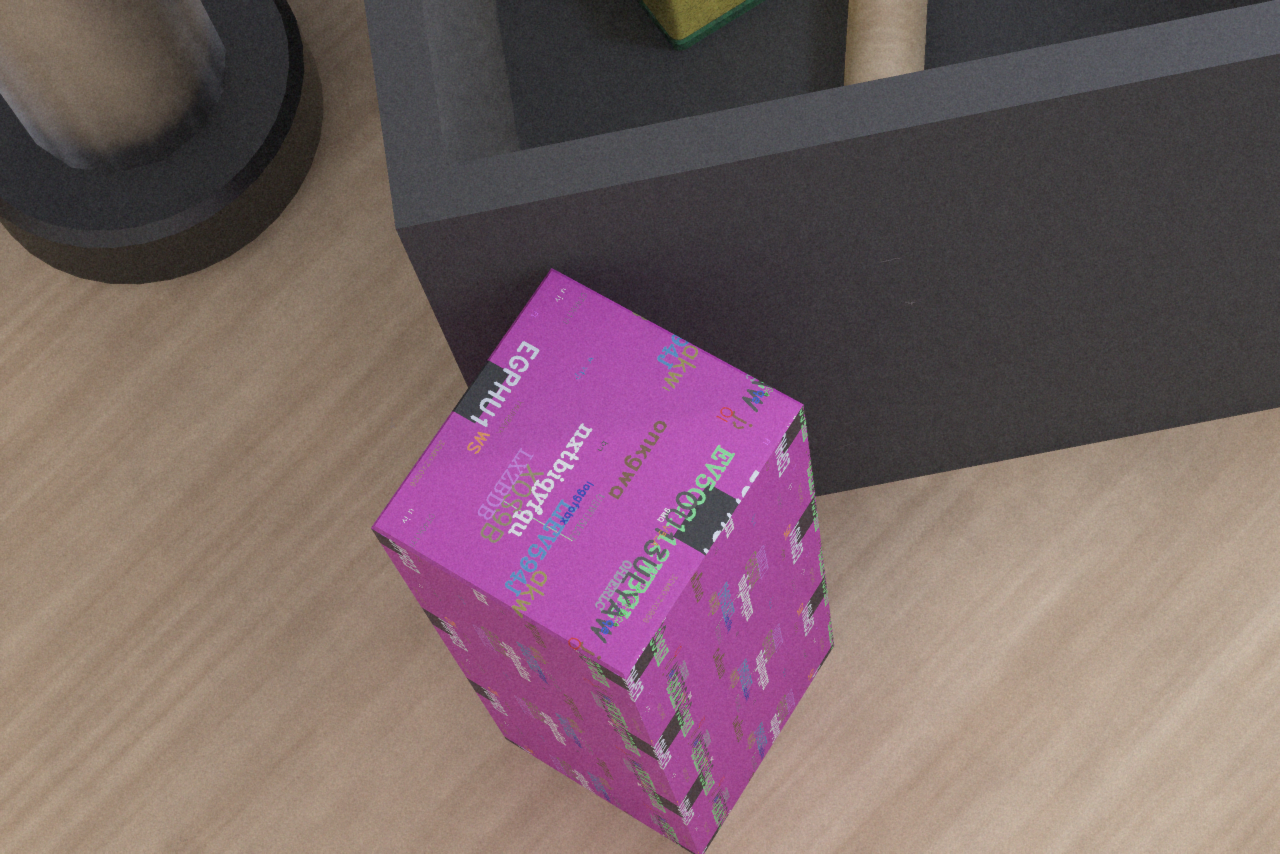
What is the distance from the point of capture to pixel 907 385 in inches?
26.43

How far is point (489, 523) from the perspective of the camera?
1.785ft

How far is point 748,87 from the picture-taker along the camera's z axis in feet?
2.60

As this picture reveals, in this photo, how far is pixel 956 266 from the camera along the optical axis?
1.988 ft

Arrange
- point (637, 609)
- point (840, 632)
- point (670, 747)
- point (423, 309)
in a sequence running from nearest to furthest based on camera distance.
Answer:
point (637, 609)
point (670, 747)
point (840, 632)
point (423, 309)

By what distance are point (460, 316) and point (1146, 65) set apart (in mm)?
172

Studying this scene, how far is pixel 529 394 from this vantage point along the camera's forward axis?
0.56 meters

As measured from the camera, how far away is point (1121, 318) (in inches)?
25.69

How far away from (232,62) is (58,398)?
0.400 ft

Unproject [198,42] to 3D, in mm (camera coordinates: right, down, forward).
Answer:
(-136, -119, 750)

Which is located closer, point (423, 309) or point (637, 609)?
point (637, 609)

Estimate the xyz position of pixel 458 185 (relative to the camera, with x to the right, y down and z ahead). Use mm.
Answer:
(-41, -54, 543)

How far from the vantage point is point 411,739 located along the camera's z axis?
72.6 centimetres

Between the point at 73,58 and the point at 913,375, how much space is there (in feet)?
0.86

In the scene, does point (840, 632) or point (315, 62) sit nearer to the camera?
point (840, 632)

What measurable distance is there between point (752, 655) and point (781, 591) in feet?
0.07

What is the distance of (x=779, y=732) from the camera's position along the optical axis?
712mm
